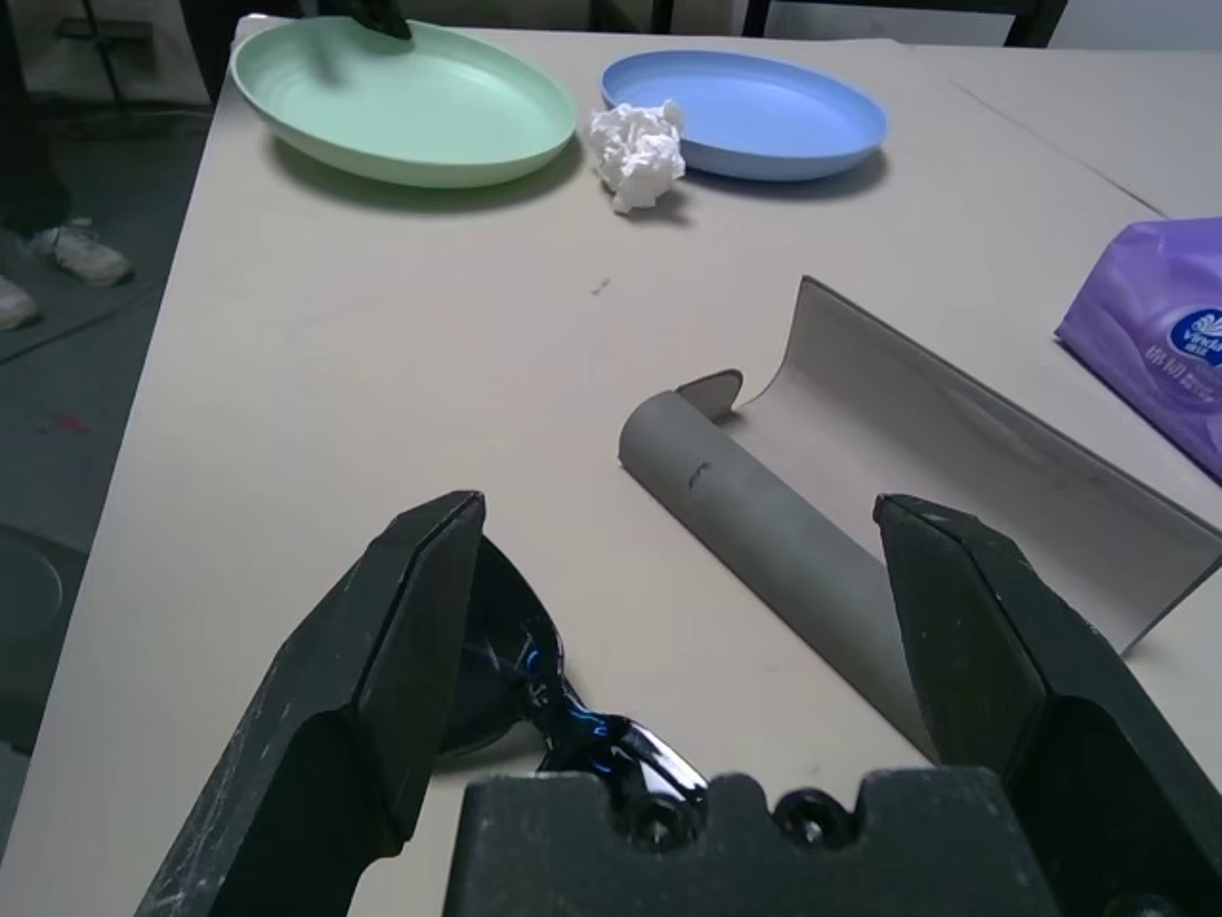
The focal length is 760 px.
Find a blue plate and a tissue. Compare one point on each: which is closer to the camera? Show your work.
Blue plate: at (766, 119), depth ≈ 51.4 cm
Tissue: at (634, 142), depth ≈ 38.8 cm
Compare the depths: 38.8 < 51.4
Answer: tissue
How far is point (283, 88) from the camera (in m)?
0.442
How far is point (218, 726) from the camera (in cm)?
18.1
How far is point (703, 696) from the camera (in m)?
0.203
